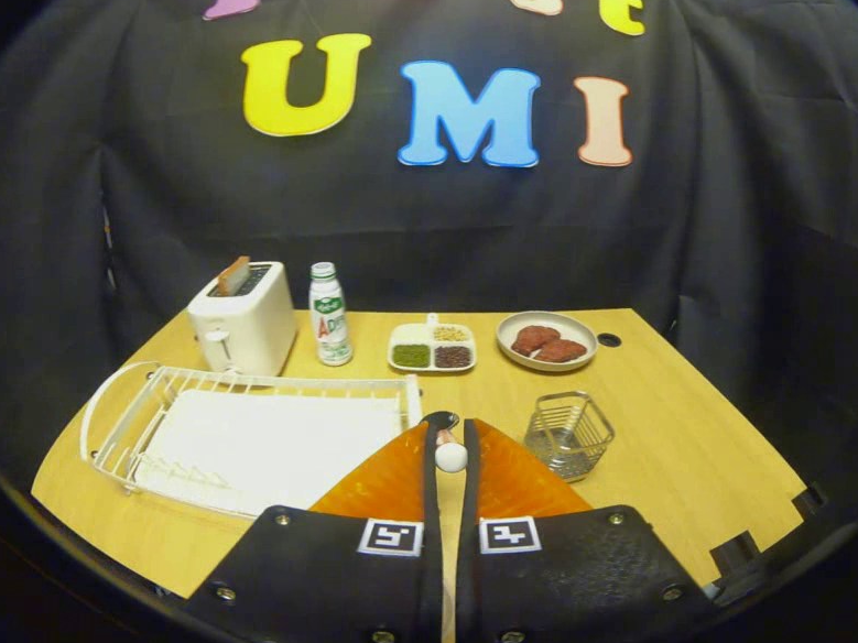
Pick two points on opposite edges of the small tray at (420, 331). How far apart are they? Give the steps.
Real size ≈ 15.7 cm
Opposite edges: (389, 342), (475, 342)
Size in the image = 475 − 389 = 86 px
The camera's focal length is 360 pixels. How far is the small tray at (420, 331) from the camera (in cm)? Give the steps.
Depth = focal length × real size / size in the image = 360 × 15.7 / 86 = 65.7 cm
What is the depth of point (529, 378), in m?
0.577
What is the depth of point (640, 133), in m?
0.882
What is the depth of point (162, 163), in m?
0.662
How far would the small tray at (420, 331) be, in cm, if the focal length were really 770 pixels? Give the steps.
Depth = focal length × real size / size in the image = 770 × 15.7 / 86 = 140.6 cm
